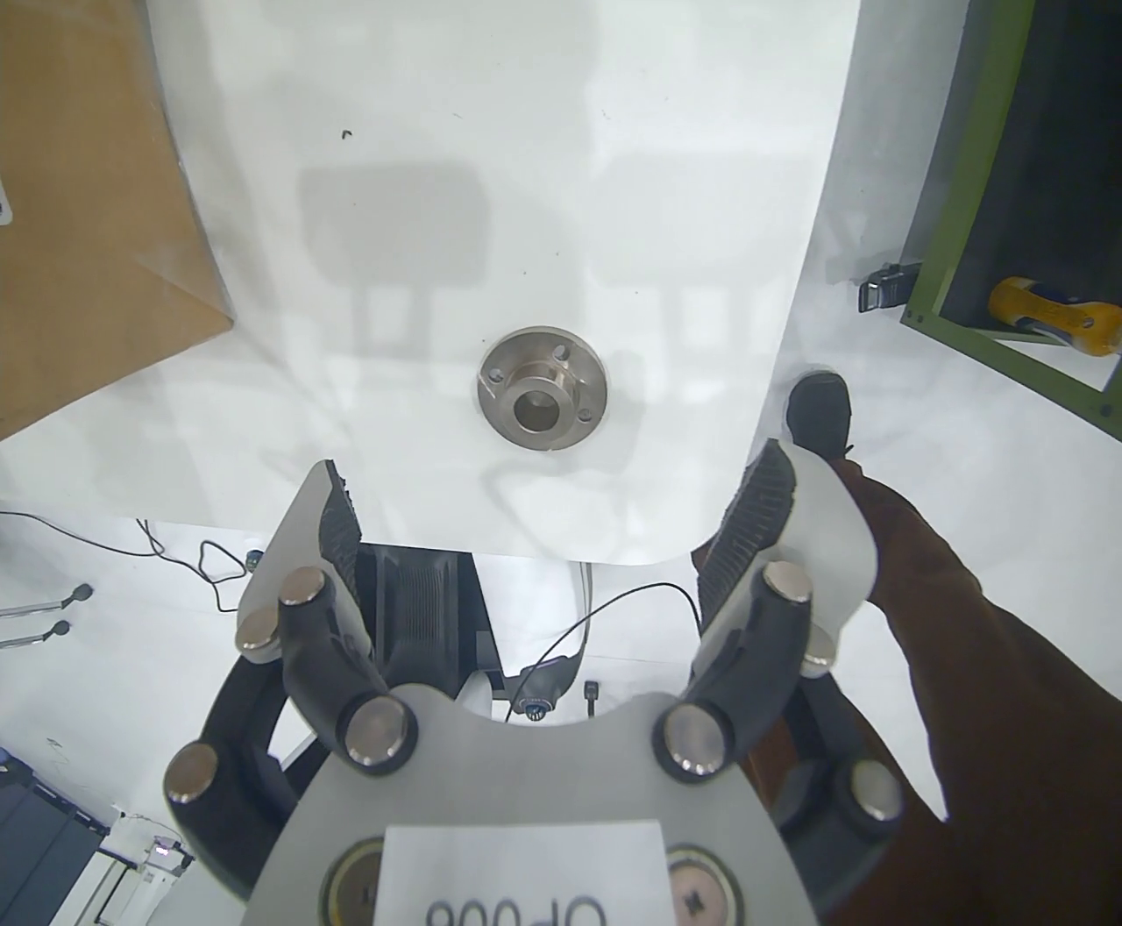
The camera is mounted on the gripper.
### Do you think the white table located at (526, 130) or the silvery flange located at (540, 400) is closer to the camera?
Pretty sure it's the white table.

